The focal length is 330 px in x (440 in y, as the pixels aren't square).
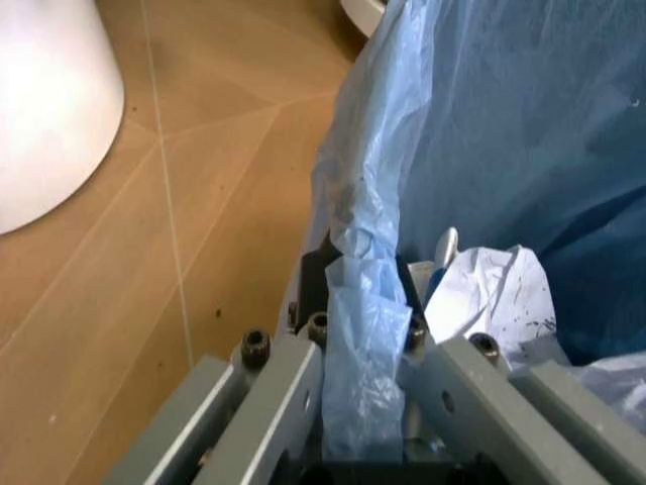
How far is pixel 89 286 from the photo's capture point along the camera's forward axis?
429mm

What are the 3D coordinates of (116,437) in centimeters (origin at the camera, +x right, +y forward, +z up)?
(-23.3, 36.9, -16.4)

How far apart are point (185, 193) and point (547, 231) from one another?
1.499ft

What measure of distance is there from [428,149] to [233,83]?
0.494 metres

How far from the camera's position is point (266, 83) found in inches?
23.45

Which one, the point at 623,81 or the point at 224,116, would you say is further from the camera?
the point at 224,116

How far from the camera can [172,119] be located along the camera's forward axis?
21.42 inches

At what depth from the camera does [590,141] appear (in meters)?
0.168

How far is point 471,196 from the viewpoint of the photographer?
0.644 feet

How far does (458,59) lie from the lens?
0.153 metres

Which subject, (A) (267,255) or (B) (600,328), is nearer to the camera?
(B) (600,328)

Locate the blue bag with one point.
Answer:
[367, 334]

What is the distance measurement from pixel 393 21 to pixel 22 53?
0.439 metres

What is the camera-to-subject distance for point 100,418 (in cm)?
37.4

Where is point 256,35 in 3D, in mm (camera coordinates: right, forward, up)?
(-125, 641, 308)

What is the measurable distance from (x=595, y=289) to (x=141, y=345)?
0.449 metres

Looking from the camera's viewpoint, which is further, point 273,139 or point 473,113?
point 273,139

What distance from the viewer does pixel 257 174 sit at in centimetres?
52.1
